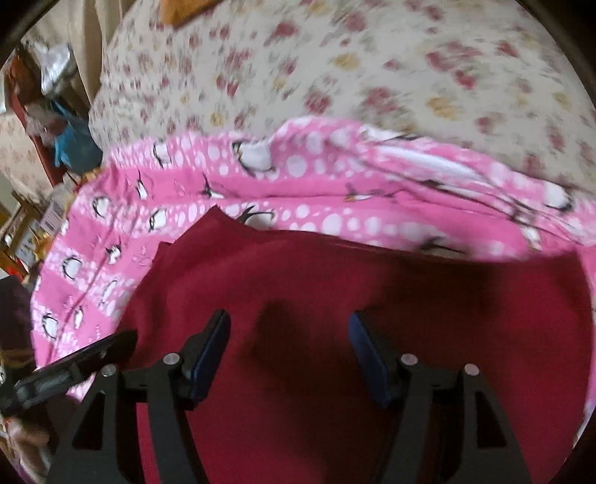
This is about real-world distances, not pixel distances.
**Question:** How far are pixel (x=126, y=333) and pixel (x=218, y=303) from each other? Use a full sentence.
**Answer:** The Euclidean distance from pixel (x=126, y=333) to pixel (x=218, y=303) measures 9.8 centimeters.

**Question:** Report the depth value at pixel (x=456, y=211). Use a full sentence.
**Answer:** Pixel (x=456, y=211) is at a depth of 15.7 centimeters.

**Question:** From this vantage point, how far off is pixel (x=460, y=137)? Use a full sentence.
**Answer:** The camera depth at pixel (x=460, y=137) is 13.1 centimeters.

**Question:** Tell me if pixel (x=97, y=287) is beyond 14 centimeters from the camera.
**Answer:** yes

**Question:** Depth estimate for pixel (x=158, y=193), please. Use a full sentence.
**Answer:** From where the picture was taken, pixel (x=158, y=193) is about 34.5 centimeters away.

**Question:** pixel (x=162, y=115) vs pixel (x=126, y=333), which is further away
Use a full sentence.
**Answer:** Between pixel (x=162, y=115) and pixel (x=126, y=333), the more distant from the lens is pixel (x=162, y=115).

